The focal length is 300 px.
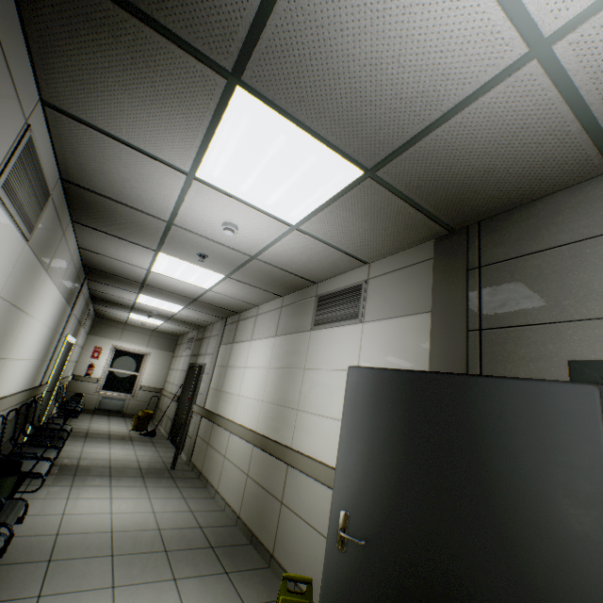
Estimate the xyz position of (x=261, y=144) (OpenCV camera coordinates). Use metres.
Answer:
(-0.27, -1.05, 2.01)

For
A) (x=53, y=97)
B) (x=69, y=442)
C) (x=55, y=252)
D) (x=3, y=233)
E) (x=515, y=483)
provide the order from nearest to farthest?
(x=515, y=483), (x=53, y=97), (x=3, y=233), (x=55, y=252), (x=69, y=442)

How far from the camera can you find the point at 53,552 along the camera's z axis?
2818 millimetres

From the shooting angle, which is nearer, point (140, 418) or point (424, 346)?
point (424, 346)

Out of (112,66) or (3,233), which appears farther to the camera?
(3,233)

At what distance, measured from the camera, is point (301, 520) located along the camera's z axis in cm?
304

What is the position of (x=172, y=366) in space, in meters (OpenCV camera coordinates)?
(-4.95, 2.49, 11.61)

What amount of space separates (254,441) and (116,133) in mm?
3872

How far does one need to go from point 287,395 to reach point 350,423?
188 cm

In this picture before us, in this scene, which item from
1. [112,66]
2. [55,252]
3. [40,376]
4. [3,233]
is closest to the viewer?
[112,66]

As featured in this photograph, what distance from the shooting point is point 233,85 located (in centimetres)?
167

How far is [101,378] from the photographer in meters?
10.9

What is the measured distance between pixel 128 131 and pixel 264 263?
203cm

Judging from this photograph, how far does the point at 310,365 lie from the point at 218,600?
7.49 feet

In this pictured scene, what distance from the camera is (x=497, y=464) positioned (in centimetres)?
160

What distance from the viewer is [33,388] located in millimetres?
4723

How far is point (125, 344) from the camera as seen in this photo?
1146 cm

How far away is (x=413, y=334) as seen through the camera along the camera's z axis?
2598 millimetres

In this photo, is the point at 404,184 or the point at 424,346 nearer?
the point at 404,184

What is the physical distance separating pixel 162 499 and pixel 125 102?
16.3ft

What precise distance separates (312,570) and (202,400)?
16.1 ft

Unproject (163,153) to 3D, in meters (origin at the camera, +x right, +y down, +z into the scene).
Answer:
(-1.03, -1.11, 2.25)

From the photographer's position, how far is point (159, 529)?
3.59 meters
